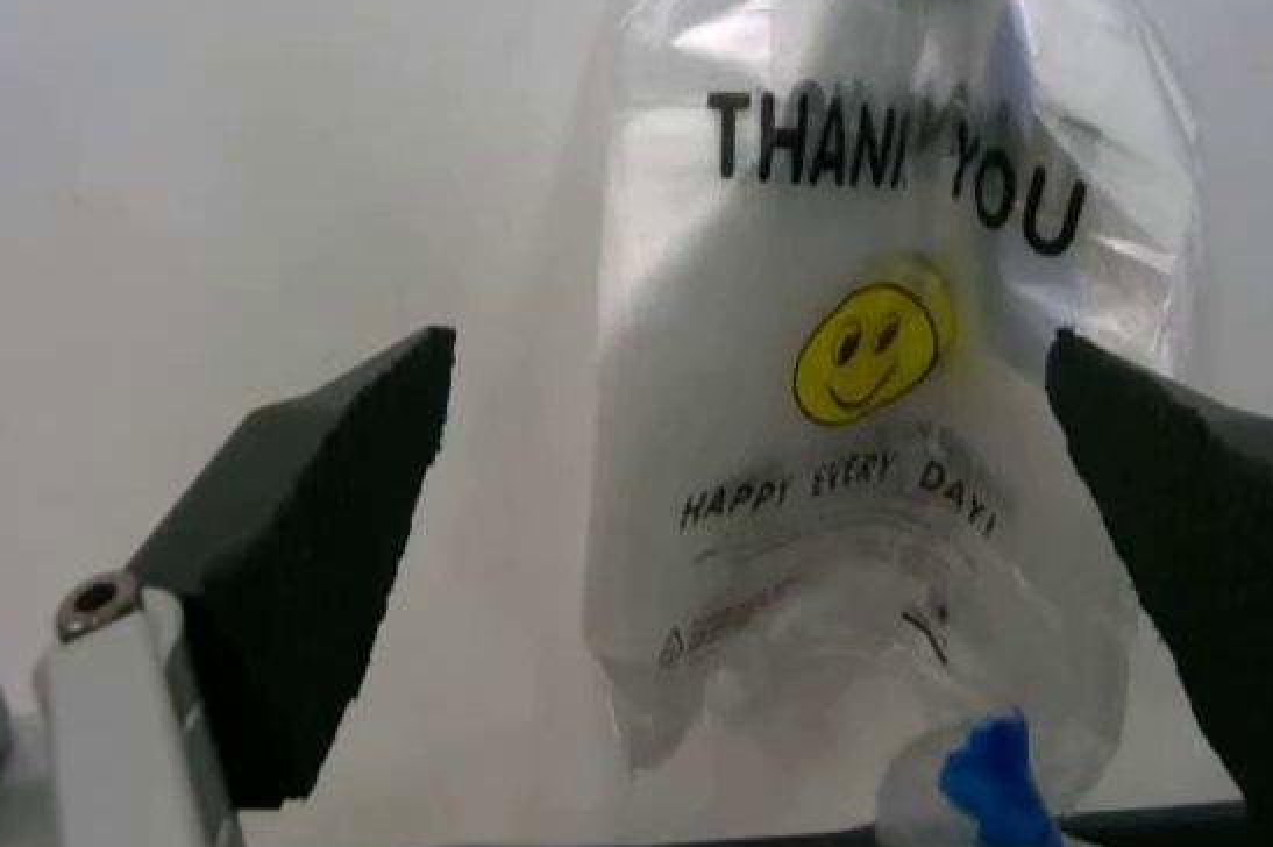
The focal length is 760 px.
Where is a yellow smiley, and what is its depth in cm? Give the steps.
Position in the image: (887, 336)
Edge pixels: (807, 416), (942, 281)
Apparent size = sqrt((942 - 807)**2 + (416 - 281)**2) = 191 px
Real size ~ 10.1 cm
Depth = focal length * real size / apparent size = 760 * 10.1 / 191 = 40.2 cm
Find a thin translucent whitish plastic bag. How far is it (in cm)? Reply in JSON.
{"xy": [883, 173], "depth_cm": 37.2}
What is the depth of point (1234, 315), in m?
0.48
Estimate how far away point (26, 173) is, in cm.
35.0
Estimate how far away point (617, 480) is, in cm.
33.7
